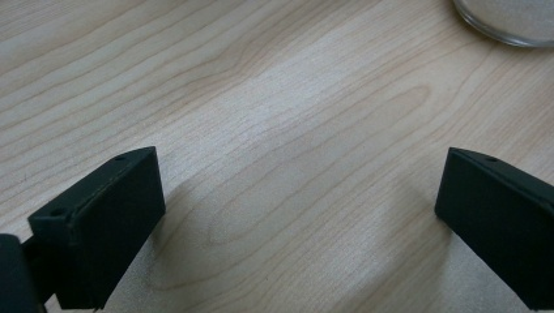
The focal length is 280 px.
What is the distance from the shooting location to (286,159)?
133 mm

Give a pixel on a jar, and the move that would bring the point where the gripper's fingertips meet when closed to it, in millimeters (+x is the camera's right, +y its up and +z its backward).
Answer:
(510, 20), offset (118, 77, -43)

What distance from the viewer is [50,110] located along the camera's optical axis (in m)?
0.140

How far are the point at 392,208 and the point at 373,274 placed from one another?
30 millimetres

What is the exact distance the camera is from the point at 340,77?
150mm

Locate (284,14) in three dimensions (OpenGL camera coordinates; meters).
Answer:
(0.004, 0.081, -0.161)

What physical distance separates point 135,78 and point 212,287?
4.33 inches

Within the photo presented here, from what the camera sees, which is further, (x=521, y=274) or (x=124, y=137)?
(x=124, y=137)

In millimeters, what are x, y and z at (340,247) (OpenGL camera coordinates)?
(27, -39, -121)

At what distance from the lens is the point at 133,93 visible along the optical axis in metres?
0.144

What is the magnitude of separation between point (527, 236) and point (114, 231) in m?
0.098

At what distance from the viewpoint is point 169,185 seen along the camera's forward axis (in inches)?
5.07

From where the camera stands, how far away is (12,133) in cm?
13.6

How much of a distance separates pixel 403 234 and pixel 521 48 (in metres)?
0.131

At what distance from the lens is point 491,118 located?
14.3 centimetres

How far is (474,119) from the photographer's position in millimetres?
142

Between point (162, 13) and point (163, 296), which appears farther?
point (162, 13)
